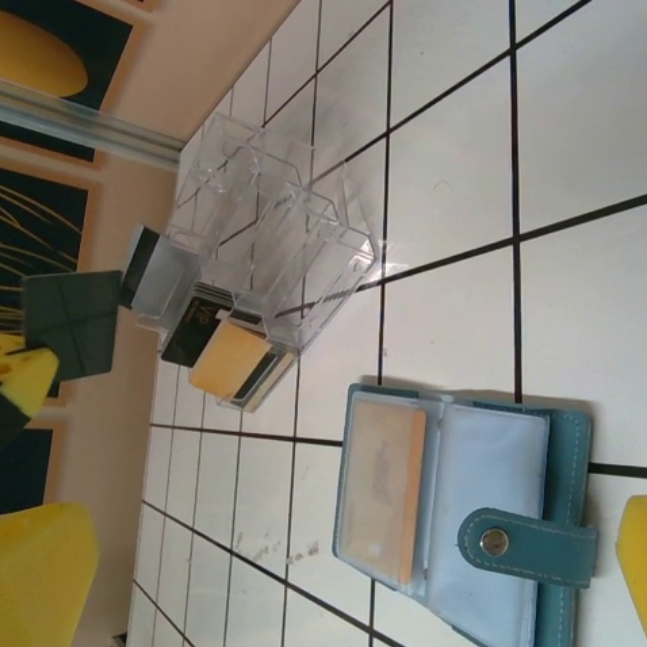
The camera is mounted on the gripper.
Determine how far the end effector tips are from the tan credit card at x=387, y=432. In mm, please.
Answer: Around 194 mm
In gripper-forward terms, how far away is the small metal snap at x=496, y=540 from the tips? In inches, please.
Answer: Around 2.7 in
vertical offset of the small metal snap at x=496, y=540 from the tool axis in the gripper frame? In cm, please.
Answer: Down: 8.0 cm
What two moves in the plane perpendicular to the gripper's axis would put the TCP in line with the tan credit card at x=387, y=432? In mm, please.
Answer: Right: 21 mm and down: 103 mm
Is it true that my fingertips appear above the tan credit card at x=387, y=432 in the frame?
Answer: No
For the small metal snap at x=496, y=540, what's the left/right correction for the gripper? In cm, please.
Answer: Right: 5.2 cm
